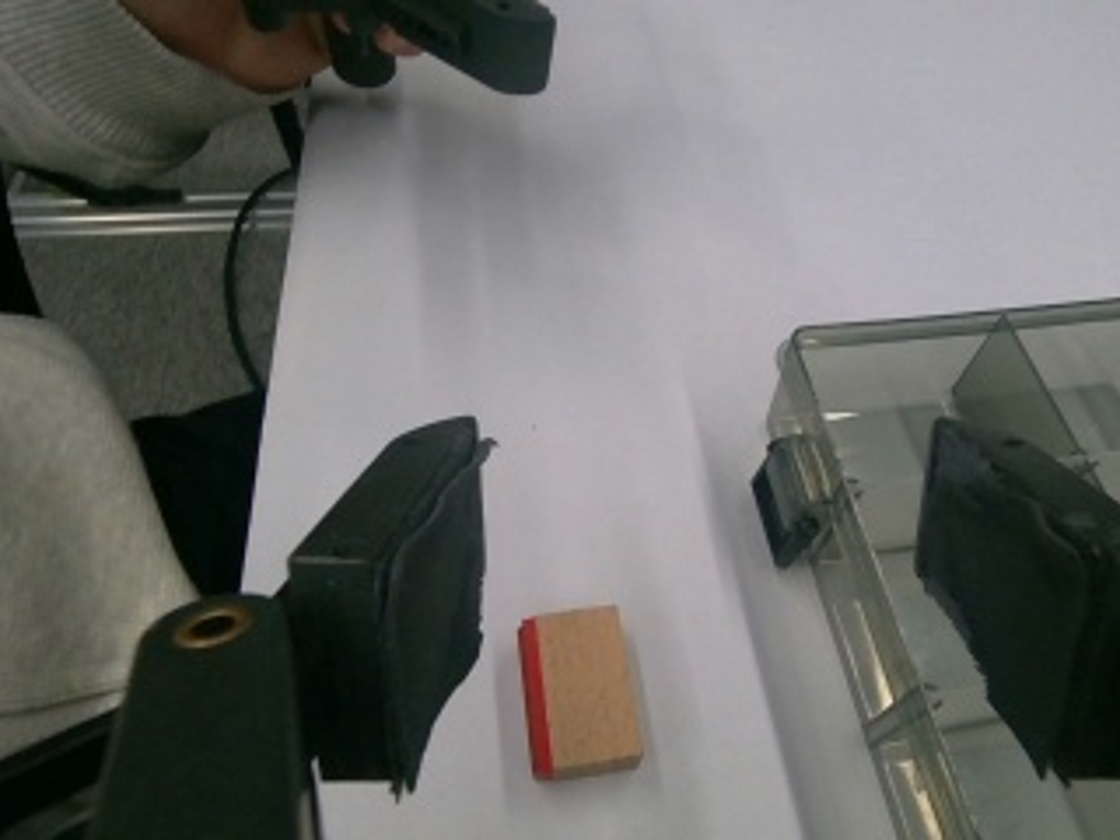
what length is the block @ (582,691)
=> 3.7 centimeters
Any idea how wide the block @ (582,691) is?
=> 2.5 centimeters
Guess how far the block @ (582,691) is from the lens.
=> 17.3 centimeters
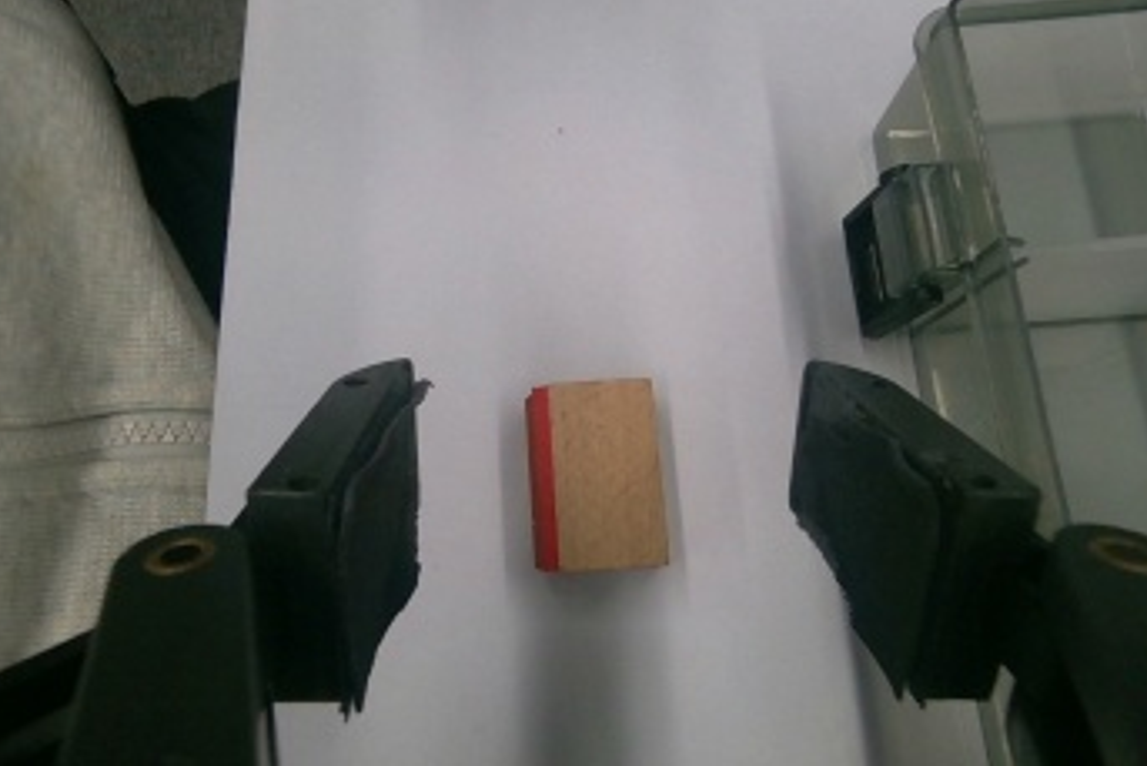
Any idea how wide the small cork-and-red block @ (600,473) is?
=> 2.5 centimeters
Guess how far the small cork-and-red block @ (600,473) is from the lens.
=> 13.6 centimeters
